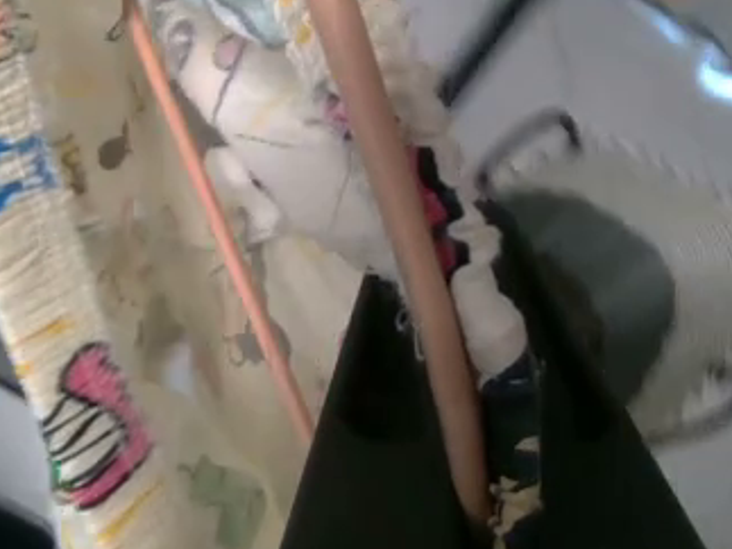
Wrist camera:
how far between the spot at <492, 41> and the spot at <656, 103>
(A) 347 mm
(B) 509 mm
(A) 347 mm
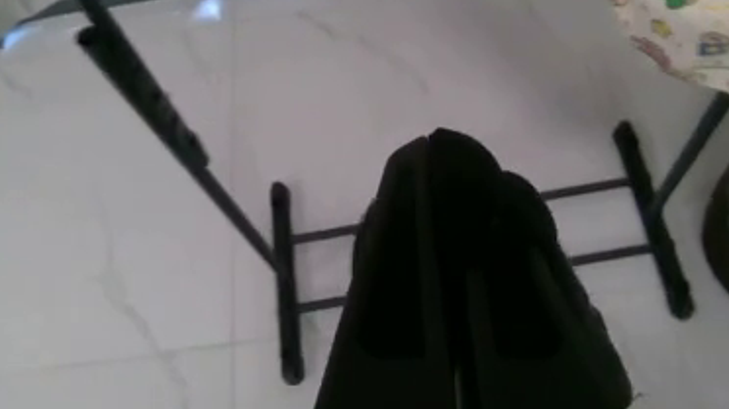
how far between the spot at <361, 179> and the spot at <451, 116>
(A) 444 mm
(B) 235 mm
(B) 235 mm
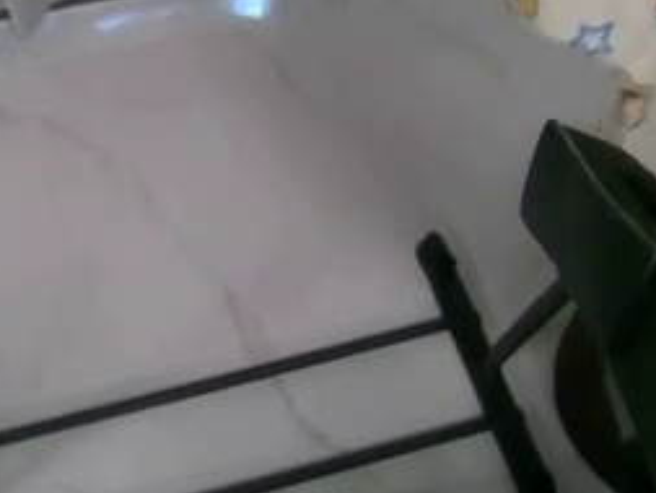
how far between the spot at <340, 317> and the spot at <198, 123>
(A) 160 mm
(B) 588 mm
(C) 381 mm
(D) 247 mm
(C) 381 mm
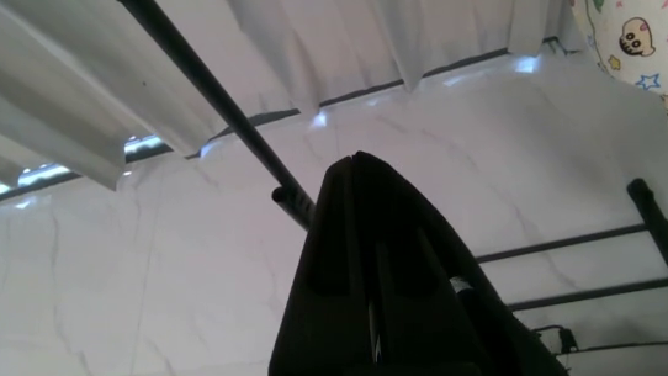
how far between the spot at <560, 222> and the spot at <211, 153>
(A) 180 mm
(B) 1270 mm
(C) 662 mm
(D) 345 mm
(B) 1270 mm
